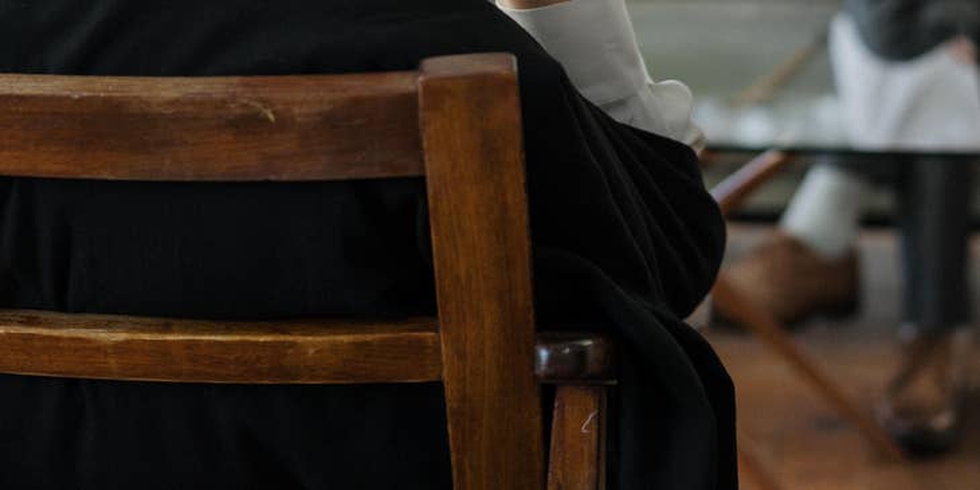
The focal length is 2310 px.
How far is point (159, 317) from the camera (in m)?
1.47
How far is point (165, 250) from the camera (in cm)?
146.0
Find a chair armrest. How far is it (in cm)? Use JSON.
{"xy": [575, 357], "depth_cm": 142.7}
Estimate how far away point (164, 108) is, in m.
1.39
